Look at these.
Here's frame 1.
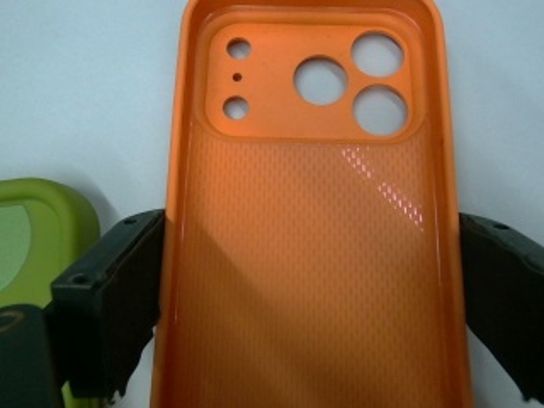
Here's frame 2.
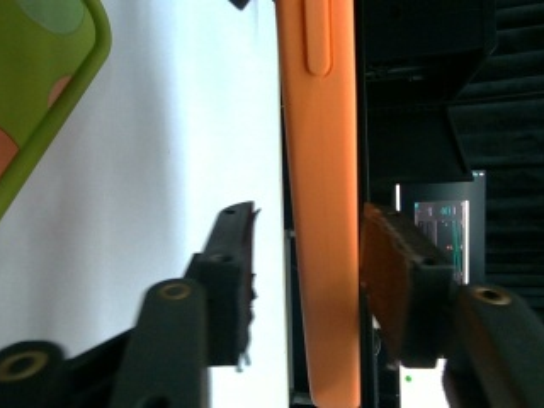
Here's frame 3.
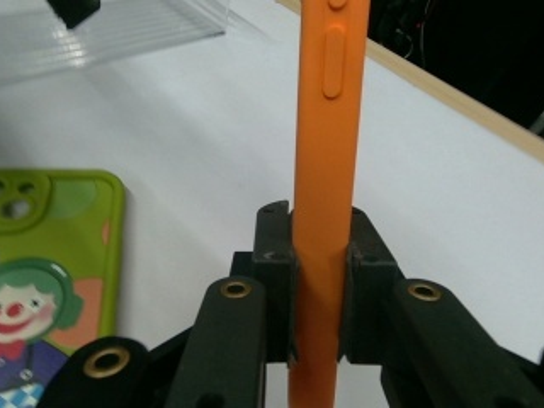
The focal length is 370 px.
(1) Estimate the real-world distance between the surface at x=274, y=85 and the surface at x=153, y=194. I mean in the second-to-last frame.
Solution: It's about 291 mm.
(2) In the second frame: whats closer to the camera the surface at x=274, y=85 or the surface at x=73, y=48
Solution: The surface at x=73, y=48 is the nearer one.
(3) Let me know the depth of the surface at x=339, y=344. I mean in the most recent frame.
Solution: It's 83 mm away.
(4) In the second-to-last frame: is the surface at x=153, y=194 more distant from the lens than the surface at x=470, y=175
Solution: No.
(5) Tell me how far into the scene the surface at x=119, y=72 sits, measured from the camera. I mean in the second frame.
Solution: Looks like 165 mm.
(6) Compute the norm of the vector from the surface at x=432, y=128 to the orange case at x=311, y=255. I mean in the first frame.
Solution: Straight line: 44 mm.
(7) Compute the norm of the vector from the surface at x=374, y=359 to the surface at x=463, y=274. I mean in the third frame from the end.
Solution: 28 mm or so.
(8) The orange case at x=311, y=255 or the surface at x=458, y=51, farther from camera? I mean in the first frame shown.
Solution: Farther: the surface at x=458, y=51
